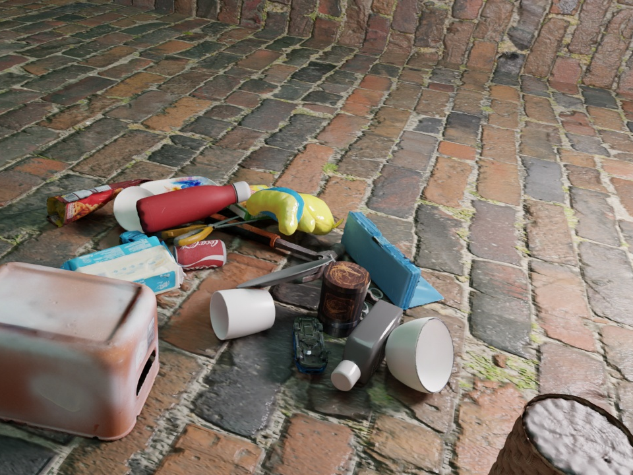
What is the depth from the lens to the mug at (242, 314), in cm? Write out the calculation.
Edge pixels: (209, 313), (275, 313)
Real span parallel to the image plane ≈ 11.3 cm
Apparent span = 275 − 209 = 66 px
Focal length ≈ 610 px
Distance = focal length × real span / apparent span = 610 × 11.3 / 66 = 104.4 cm
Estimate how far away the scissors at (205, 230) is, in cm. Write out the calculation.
Edge pixels: (163, 239), (257, 219)
Real span parallel to the image plane ≈ 19.0 cm
Apparent span = √((257 − 163)² + (239 − 219)²) = 96 px
Distance = focal length × real span / apparent span = 610 × 19.0 / 96 = 120.7 cm
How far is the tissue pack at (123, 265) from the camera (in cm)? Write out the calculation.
Edge pixels: (71, 259), (177, 287)
Real span parallel to the image plane ≈ 19.7 cm
Apparent span = √((177 − 71)² + (287 − 259)²) = 110 px
Distance = focal length × real span / apparent span = 610 × 19.7 / 110 = 109.2 cm
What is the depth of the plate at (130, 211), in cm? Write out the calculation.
Edge pixels: (137, 185), (126, 230)
Real span parallel to the image plane ≈ 9.8 cm
Apparent span = √((137 − 126)² + (230 − 185)²) = 46 px
Distance = focal length × real span / apparent span = 610 × 9.8 / 46 = 130.0 cm
